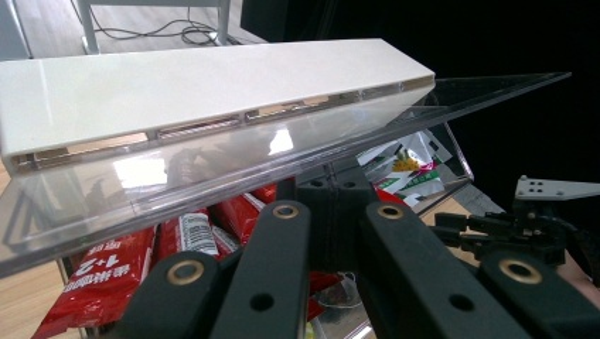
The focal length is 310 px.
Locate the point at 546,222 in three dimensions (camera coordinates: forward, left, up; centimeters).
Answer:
(32.0, -25.9, -5.5)

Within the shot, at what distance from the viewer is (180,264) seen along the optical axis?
6.1cm

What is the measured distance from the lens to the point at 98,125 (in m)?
0.124

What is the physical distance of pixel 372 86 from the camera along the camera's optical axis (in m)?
0.214

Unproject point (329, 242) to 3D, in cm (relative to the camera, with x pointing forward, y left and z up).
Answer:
(9.0, -0.8, -2.1)

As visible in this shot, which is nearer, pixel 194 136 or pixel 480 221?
pixel 194 136

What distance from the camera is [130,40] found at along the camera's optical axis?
184.4 centimetres

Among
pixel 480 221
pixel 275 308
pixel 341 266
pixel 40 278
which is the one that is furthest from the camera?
pixel 480 221

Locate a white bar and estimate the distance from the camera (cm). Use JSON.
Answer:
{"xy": [212, 85], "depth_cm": 16.4}

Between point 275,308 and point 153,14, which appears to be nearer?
point 275,308

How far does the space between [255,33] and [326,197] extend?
2121 mm

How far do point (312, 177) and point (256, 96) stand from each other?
0.088 metres

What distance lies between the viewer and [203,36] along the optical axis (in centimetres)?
211.5

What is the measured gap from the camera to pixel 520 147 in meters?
1.013

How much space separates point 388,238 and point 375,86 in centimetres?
17.0

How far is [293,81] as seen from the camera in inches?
7.46

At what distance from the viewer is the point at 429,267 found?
0.188ft

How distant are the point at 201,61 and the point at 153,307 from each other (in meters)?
0.157
